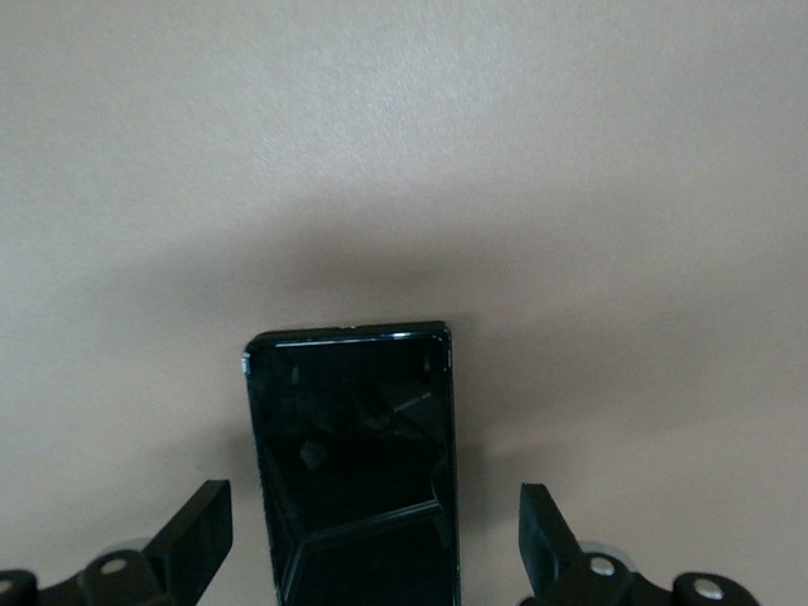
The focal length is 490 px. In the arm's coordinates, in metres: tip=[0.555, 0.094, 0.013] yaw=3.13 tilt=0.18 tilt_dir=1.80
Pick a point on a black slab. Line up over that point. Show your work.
Black slab: pixel (355, 460)
Where the gripper would land: (377, 486)
Offset right in the image ≈ -0.007 m
Offset up in the image ≈ 0.010 m
Image right, in the arm's axes = (cos(yaw), sin(yaw)) = (cos(3.13), sin(3.13)) = (-1.000, 0.012)
Image up, in the arm's axes = (-sin(yaw), cos(yaw)) = (-0.012, -1.000)
Move = offset right × image right + offset up × image up = -0.007 × (-1.000, 0.012) + 0.010 × (-0.012, -1.000) = (0.007, -0.010) m
Target = tip + move = (0.555, 0.094) + (0.007, -0.010) = (0.562, 0.084) m
Length of the move = √(0.007² + (-0.010)²) = 0.012 m
Lined up already (within 0.02 m)? 0.012 < 0.02, so yes
